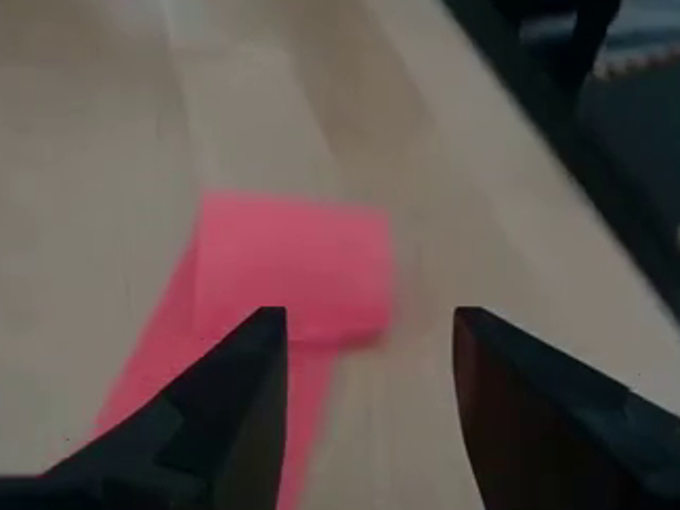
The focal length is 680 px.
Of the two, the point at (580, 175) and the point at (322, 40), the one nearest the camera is the point at (580, 175).
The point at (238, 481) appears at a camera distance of 7 centimeters.
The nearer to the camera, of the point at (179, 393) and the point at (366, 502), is the point at (179, 393).
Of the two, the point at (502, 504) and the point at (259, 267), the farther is the point at (259, 267).
